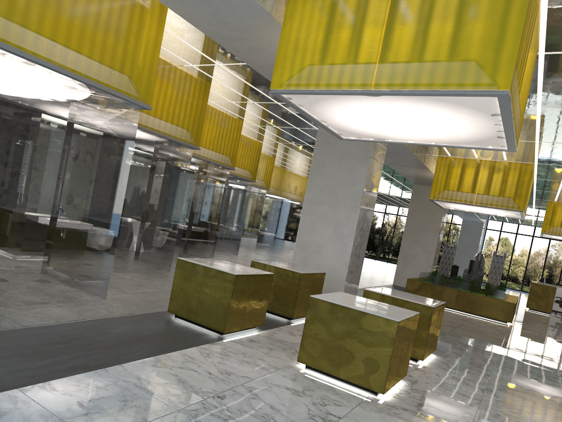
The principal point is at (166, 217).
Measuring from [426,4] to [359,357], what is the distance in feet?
15.8

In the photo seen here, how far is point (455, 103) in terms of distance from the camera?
615 cm

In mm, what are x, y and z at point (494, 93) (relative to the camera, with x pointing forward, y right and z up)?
(5492, 3846, 1464)

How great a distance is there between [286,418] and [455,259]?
44.3m

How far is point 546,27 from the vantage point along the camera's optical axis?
7.22 metres

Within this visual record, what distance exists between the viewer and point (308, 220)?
1360cm

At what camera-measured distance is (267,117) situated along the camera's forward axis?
57.5 ft

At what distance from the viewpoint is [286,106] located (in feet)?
50.2

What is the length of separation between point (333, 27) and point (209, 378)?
5.22 meters

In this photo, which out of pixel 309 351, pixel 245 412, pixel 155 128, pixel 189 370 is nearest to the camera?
pixel 245 412

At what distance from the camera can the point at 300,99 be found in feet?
24.5

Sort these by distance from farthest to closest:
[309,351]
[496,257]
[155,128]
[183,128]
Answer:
[496,257]
[183,128]
[155,128]
[309,351]

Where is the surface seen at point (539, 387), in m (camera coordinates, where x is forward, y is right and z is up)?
(8.97, 7.13, -3.23)

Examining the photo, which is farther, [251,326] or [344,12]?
[251,326]

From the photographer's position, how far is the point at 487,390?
8.06 metres

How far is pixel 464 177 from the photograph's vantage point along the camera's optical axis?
1806cm

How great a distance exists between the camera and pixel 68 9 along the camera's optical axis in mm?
7382

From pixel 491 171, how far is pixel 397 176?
29.4 ft

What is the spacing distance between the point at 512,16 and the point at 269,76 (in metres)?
5.49

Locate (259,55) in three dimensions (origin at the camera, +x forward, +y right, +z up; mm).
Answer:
(9348, 1862, 3248)

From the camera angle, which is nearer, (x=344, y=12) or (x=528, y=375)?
(x=344, y=12)

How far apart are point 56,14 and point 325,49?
13.4 ft
